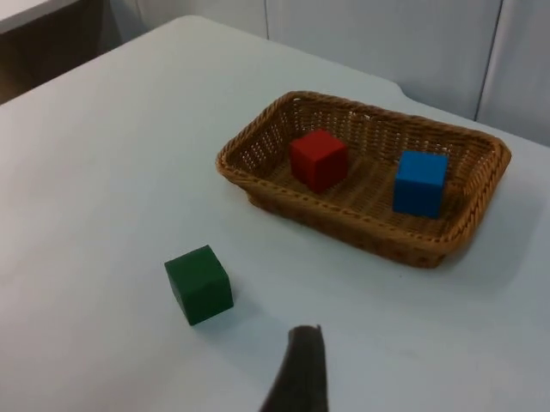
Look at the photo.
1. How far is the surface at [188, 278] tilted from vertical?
90°
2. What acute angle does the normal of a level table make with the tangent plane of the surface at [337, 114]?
20°
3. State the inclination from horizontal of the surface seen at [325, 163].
88°
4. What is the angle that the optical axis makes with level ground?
43°
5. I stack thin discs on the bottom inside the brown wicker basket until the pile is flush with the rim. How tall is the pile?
55 millimetres
